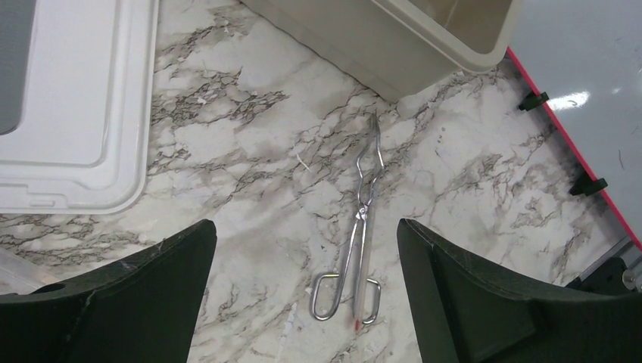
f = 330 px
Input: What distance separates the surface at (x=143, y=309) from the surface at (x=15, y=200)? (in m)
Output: 0.264
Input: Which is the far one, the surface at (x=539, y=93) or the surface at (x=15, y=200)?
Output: surface at (x=539, y=93)
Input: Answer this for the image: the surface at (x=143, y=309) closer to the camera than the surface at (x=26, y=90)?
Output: Yep
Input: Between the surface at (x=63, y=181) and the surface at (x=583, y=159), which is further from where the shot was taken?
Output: surface at (x=583, y=159)
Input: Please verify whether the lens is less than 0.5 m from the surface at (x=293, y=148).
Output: Yep
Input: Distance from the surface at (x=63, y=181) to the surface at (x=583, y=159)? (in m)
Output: 0.626
